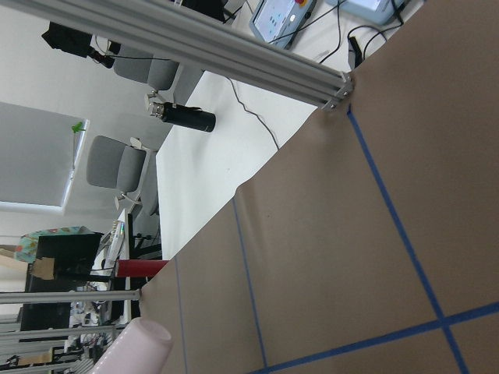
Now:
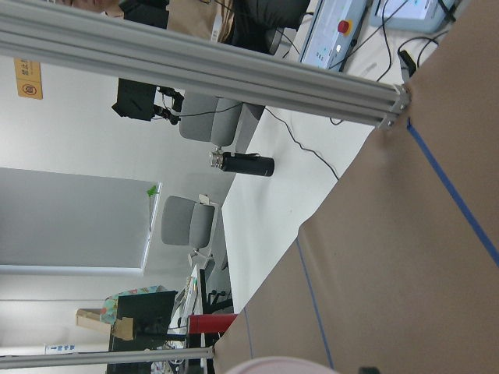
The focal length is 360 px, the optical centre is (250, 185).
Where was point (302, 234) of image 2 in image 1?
[238, 195]
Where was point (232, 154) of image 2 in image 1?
[174, 106]
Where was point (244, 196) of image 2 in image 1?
[181, 148]
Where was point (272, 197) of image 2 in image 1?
[211, 153]
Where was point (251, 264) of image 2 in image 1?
[183, 215]
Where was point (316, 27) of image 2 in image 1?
out of view
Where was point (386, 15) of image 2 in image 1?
out of view
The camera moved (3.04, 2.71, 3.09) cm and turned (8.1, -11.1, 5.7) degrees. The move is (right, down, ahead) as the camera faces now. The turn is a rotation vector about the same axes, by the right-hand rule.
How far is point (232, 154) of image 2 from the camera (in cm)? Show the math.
In image 1: (174, 106)
Lens distortion: small
Without the rotation = (174, 106) rotated by (-8.1, 11.1, -5.7) degrees = (241, 163)
Parallax in x = 241 - 232 = 9 px, too small to triangulate
Depth ~ 120.9 cm
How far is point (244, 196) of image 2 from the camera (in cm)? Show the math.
In image 1: (181, 148)
Lens distortion: small
Without the rotation = (181, 148) rotated by (-8.1, 11.1, -5.7) degrees = (251, 203)
Parallax in x = 251 - 244 = 7 px, too small to triangulate
Depth ~ 154.9 cm
